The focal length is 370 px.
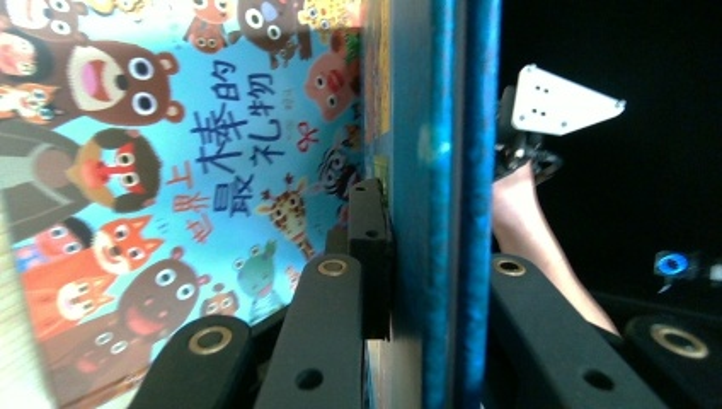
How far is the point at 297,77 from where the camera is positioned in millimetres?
273

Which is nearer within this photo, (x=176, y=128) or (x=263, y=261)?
(x=176, y=128)

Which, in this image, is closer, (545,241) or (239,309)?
(239,309)

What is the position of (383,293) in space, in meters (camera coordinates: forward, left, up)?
(0.089, -0.006, -0.021)

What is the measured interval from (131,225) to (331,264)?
0.170 meters

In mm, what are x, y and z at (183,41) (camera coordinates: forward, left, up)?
(212, 103, 94)

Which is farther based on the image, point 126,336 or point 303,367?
point 126,336

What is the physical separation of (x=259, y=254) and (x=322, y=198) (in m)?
0.070

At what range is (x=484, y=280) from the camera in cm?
5.7

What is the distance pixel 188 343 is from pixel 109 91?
7.20 inches

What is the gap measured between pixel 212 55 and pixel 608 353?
0.795 feet

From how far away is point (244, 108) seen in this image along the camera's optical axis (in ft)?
0.801

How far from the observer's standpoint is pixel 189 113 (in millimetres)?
219

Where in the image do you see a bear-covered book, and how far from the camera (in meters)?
(128, 171), 0.198 meters

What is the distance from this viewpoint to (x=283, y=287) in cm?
28.1

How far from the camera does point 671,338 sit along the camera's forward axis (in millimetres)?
60

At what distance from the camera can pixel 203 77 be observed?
0.733ft

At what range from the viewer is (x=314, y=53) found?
28.3 centimetres
